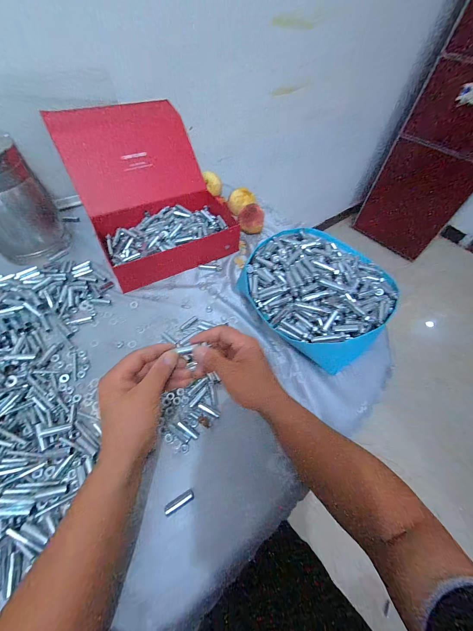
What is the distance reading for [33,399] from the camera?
38.0cm

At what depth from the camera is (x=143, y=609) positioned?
283 millimetres

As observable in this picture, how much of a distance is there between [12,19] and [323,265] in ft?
2.662

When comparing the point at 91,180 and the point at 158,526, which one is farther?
the point at 91,180

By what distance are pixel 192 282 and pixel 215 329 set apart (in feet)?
0.872

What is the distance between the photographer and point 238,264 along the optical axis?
1.922 feet

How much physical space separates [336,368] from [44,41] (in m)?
0.951

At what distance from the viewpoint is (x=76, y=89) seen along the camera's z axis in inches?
24.18

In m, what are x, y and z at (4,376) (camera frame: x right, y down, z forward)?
(-0.362, 0.095, 0.377)

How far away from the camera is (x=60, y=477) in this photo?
33.7cm

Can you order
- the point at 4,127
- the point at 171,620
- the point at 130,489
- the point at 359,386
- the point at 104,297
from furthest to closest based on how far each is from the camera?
the point at 4,127 > the point at 104,297 > the point at 359,386 > the point at 171,620 > the point at 130,489

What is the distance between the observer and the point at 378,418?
1.398ft

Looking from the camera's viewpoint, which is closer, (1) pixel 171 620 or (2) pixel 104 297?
(1) pixel 171 620

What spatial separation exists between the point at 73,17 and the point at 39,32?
8.3 centimetres

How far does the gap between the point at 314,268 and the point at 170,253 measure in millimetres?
309

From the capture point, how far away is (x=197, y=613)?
11.74 inches

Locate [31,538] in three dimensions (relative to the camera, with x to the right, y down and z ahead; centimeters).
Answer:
(-25.3, 27.6, 29.8)

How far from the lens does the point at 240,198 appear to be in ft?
2.121

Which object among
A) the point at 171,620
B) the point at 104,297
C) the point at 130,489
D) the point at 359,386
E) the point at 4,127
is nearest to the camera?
the point at 130,489

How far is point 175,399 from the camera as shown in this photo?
0.406 metres

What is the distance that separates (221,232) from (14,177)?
0.414m

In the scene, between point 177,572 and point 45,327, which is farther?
point 45,327

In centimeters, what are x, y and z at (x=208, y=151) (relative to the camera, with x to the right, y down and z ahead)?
(-9.8, -57.6, 84.8)
